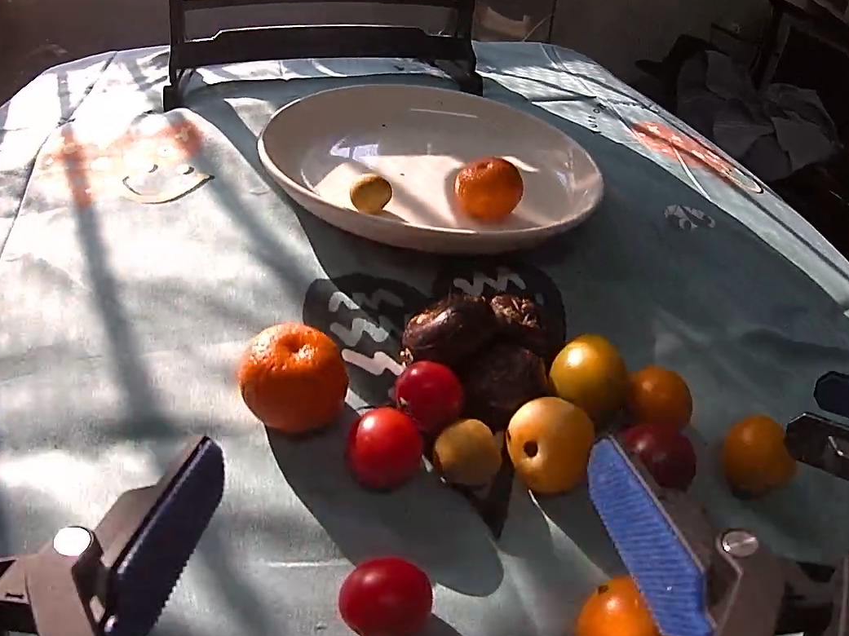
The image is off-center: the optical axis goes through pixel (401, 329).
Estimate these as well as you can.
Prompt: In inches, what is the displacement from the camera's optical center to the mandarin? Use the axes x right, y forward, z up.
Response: [-1.7, 7.4, -1.2]

